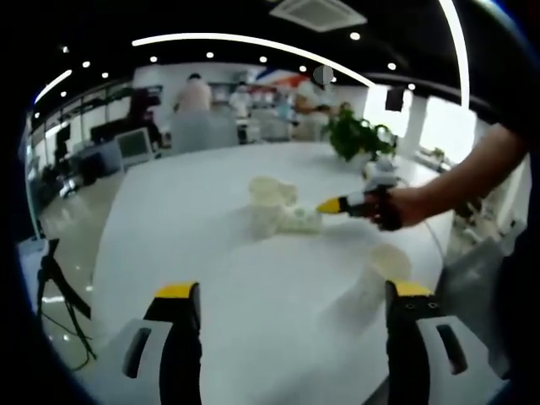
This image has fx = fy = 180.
From the camera, how far is the white table at (x=186, y=219)?
Options: 26 centimeters | 11 centimeters | 39 centimeters | 17 centimeters
Answer:
39 centimeters
From this vantage point, how far off is the potted plant at (x=359, y=135)?
Options: 72 centimeters | 22 centimeters | 39 centimeters | 12 centimeters
Answer:
72 centimeters
Guess how far the spot at (x=391, y=149) is from the lens.
Options: 34 centimeters | 75 centimeters
Answer:
75 centimeters
How far away from the viewer does the spot at (x=411, y=250) sit?
Options: 37 centimeters | 20 centimeters
Answer:
37 centimeters
Tell me the distance between the white table at (x=186, y=219) and the spot at (x=276, y=105).
Options: 1334 centimeters | 812 centimeters | 2194 centimeters | 494 centimeters
Answer:
494 centimeters
Estimate depth: the spot at (x=402, y=72).
Options: 156 centimeters | 296 centimeters
Answer:
296 centimeters
how far away is the spot at (x=297, y=169) from the potted plant at (x=359, y=135)
Options: 9 centimeters | 60 centimeters | 17 centimeters | 32 centimeters
Answer:
32 centimeters
